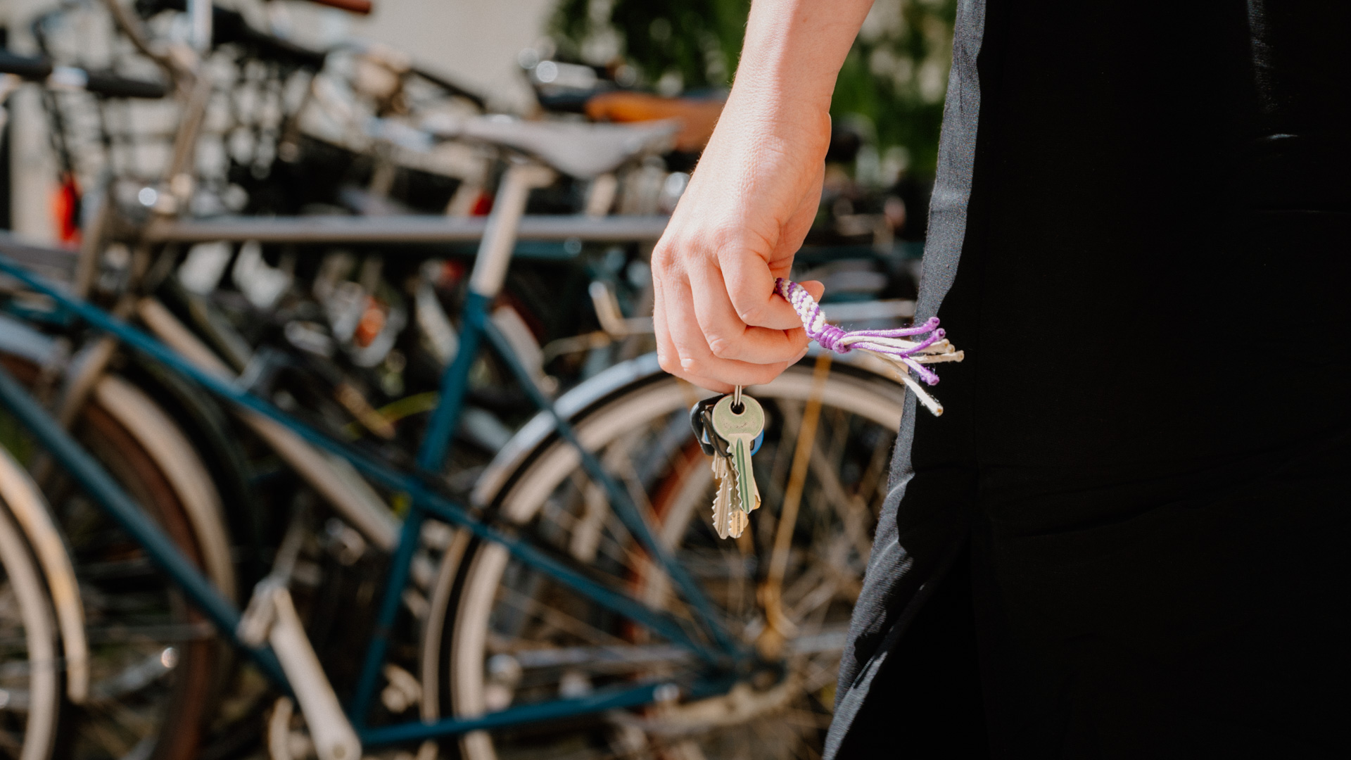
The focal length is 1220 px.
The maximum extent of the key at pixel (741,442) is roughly 0.05 m.
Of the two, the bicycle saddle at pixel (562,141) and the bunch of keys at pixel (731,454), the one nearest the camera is the bunch of keys.
